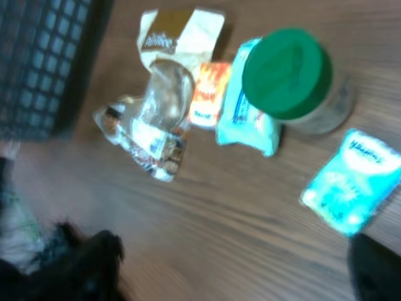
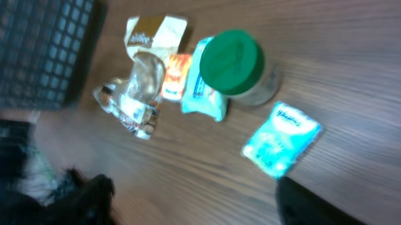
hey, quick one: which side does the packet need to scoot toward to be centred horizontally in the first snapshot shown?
left
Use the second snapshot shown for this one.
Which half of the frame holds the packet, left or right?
right
